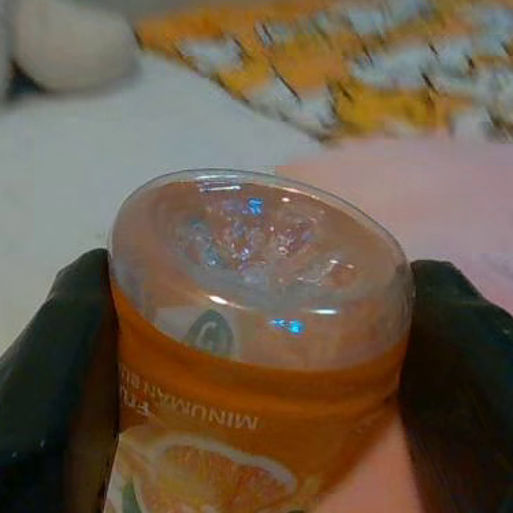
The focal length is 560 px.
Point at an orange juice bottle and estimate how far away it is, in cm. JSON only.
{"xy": [249, 356], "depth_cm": 6.9}
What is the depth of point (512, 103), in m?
0.64
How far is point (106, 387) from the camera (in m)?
0.07
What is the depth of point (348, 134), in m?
0.64
